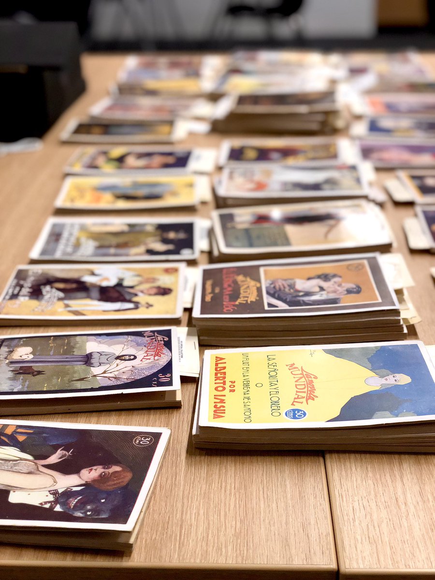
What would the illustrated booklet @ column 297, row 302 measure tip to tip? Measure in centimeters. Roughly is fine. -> 15 centimeters
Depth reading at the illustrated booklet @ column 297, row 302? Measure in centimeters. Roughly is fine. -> 66 centimeters
